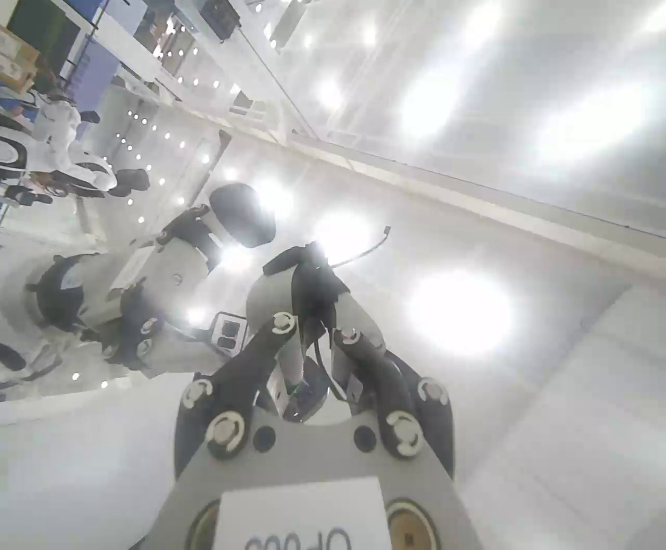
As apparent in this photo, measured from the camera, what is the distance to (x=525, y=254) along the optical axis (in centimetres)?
207.9

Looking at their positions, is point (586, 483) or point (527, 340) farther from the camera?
point (527, 340)

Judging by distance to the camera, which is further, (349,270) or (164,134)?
(164,134)

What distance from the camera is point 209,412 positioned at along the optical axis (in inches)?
2.78

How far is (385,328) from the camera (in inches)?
96.19

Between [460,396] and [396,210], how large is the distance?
6.633 feet

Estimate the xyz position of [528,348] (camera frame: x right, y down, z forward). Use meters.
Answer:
(1.658, 0.597, 1.851)

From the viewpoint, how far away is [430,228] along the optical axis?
2.591 m

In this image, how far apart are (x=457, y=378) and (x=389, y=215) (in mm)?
1848

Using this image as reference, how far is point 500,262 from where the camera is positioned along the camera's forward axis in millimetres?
2149

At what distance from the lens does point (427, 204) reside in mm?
2669

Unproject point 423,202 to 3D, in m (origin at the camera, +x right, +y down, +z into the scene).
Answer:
(1.204, -0.817, 2.700)

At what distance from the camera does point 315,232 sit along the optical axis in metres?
3.404

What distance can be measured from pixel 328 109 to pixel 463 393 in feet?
13.253

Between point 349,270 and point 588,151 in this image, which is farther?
point 349,270

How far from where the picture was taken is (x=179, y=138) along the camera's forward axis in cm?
571.3

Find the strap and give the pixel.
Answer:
[364, 251]

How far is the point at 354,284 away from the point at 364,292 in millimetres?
176
